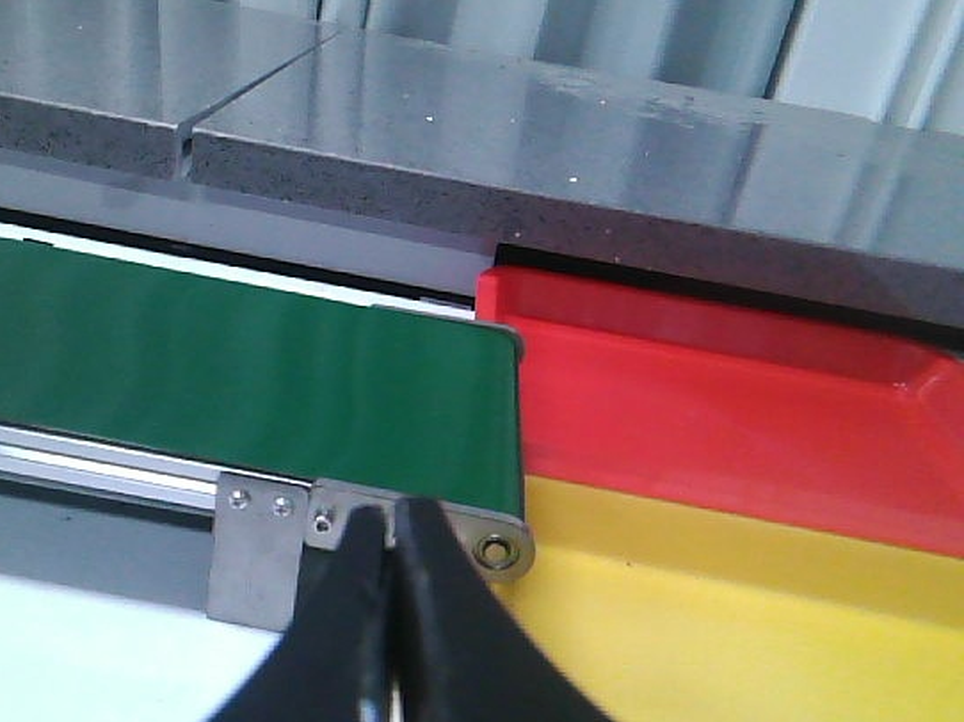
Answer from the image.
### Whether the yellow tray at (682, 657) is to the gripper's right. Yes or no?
Yes.

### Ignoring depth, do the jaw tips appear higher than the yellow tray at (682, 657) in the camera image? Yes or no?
Yes.

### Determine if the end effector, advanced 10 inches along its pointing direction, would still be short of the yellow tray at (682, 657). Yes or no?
No.

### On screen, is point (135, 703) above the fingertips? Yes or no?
No.

